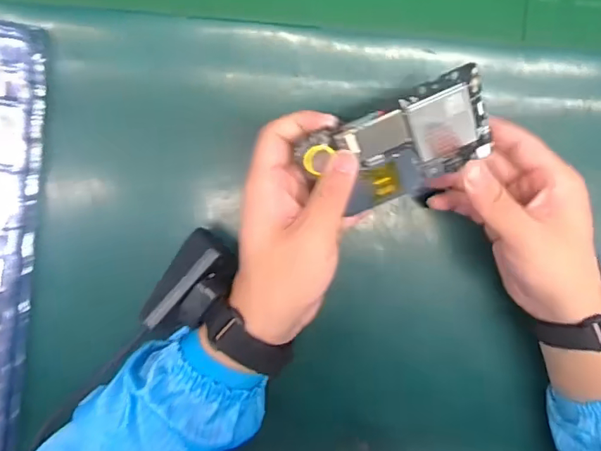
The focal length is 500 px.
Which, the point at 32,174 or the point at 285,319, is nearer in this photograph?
the point at 285,319

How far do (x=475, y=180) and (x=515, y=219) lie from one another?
3.6 centimetres

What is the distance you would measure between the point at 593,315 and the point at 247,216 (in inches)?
9.28

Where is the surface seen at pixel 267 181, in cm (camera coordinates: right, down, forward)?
(-2.1, -2.8, 31.8)

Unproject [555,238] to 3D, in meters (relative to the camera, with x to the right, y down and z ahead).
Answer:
(0.162, 0.008, 0.313)

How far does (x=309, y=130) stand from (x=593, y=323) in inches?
8.89

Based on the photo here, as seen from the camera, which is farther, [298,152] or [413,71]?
[413,71]

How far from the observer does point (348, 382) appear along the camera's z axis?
454 millimetres

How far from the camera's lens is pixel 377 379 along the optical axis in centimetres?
45.3

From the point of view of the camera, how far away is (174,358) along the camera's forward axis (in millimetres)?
331

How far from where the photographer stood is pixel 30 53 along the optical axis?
365 millimetres

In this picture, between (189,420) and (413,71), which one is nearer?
(189,420)

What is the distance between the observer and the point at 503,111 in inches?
15.33

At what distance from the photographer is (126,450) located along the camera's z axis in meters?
0.32

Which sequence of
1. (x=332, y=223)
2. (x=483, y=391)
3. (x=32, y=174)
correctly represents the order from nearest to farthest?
(x=332, y=223) → (x=32, y=174) → (x=483, y=391)

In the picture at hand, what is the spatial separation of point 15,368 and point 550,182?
0.41 meters

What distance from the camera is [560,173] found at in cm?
32.1

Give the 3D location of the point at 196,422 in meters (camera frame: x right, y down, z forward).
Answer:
(-0.066, 0.125, 0.324)

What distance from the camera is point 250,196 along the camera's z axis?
314 millimetres

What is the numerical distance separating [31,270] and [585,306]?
1.304 ft

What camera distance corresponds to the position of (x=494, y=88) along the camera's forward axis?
39.0cm

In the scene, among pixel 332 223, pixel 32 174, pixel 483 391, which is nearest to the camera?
pixel 332 223

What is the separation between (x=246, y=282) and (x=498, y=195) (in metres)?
0.17
